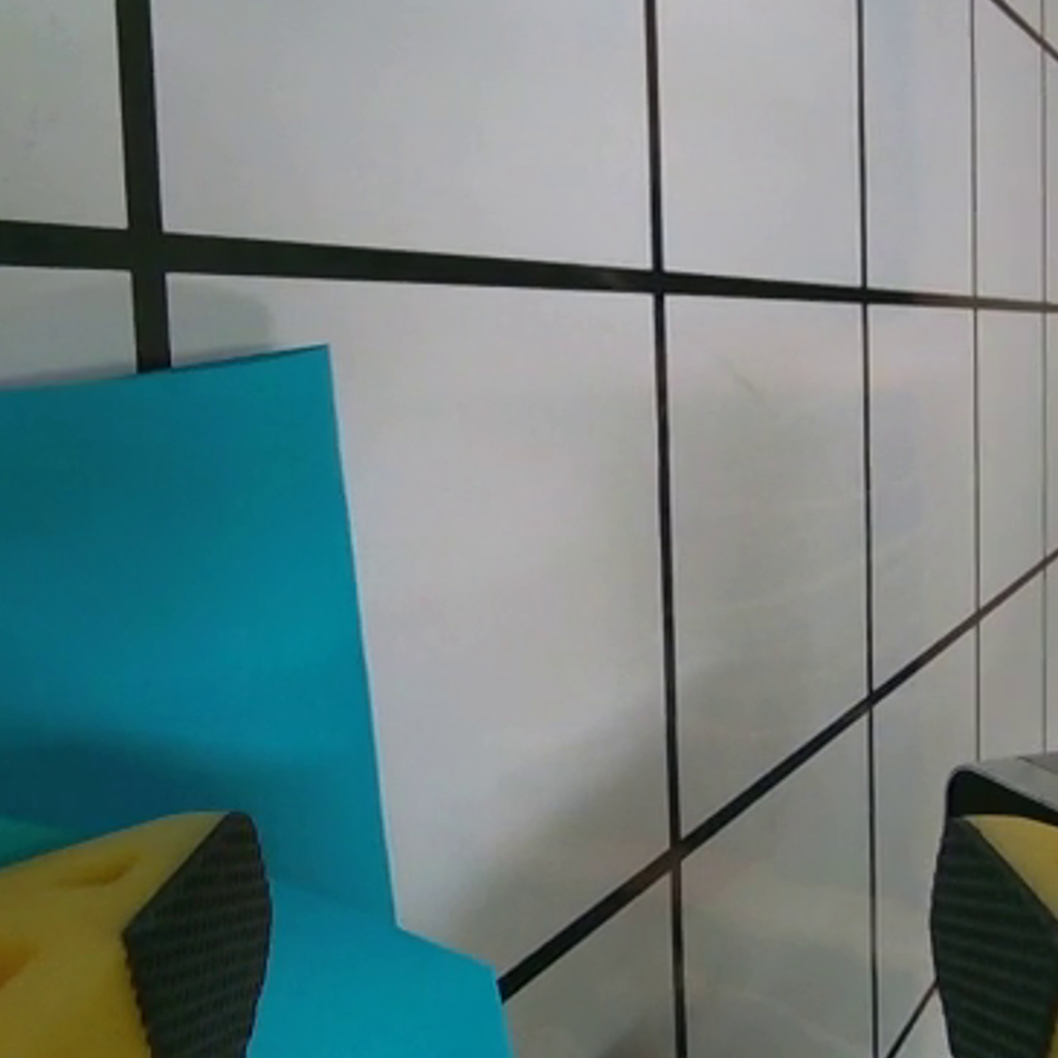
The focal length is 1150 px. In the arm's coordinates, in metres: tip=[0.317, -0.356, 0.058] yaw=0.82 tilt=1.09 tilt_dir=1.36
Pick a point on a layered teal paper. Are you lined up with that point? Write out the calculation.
Layered teal paper: pixel (18, 610)
Spot straight below the gripper: (225, 785)
Gap right in the picture ≈ -0.021 m
Gap up in the picture ≈ 0.020 m
Picture right, in the arm's axes = (cos(yaw), sin(yaw)) = (cos(0.82), sin(0.82)) = (0.682, 0.731)
Picture up, in the arm's axes = (-sin(yaw), cos(yaw)) = (-0.731, 0.682)
Move = gap right × picture right + gap up × picture up = -0.021 × (0.682, 0.731) + 0.020 × (-0.731, 0.682) = (-0.029, -0.002) m
Target = tip + move = (0.317, -0.356) + (-0.029, -0.002) = (0.288, -0.358) m
Length of the move = √((-0.029)² + (-0.002)²) = 0.029 m
Lined up (within 0.02 m)? 0.029 ≥ 0.02, so no
